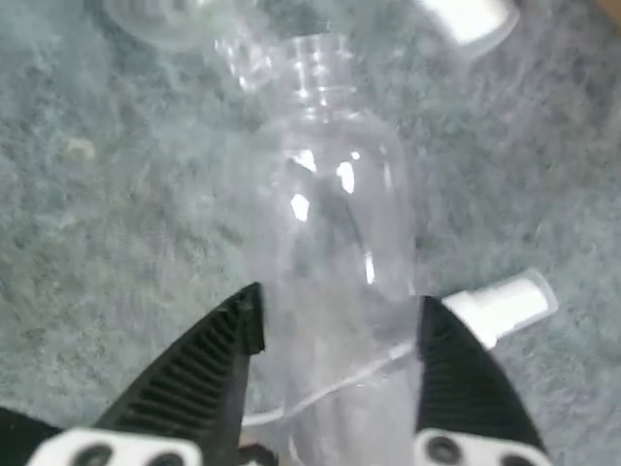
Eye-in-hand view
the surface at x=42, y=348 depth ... 183 millimeters
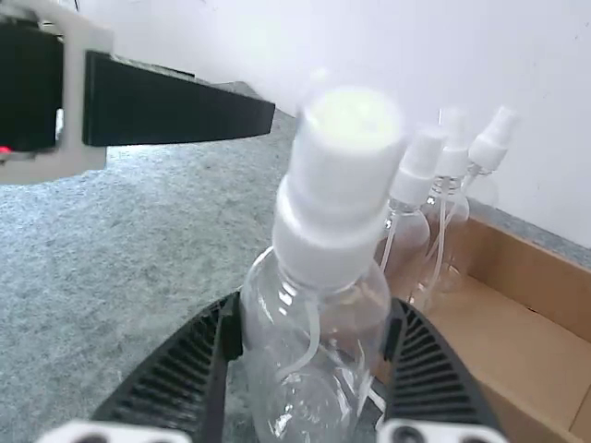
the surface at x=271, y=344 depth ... 120 millimeters
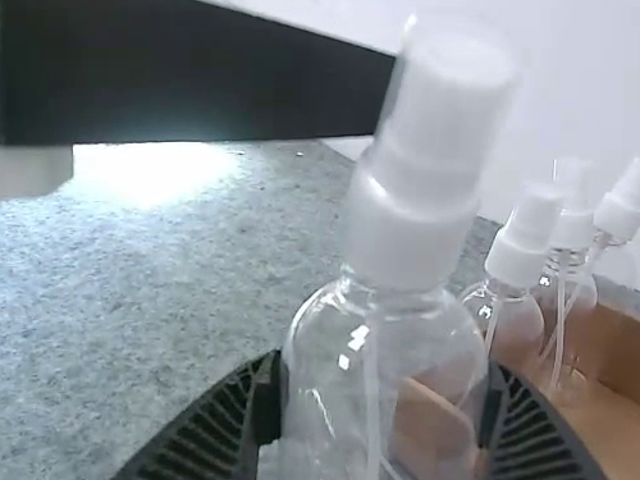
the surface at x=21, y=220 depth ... 476 millimeters
